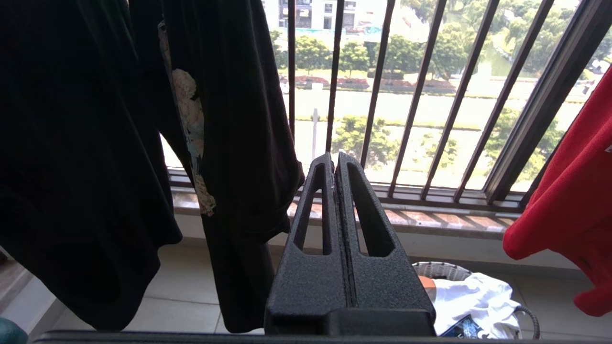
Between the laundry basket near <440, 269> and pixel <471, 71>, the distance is 0.7 meters.
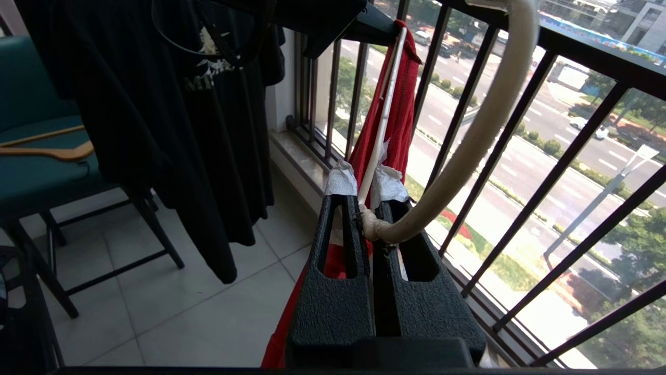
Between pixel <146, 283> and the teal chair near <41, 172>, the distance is 0.6 meters.
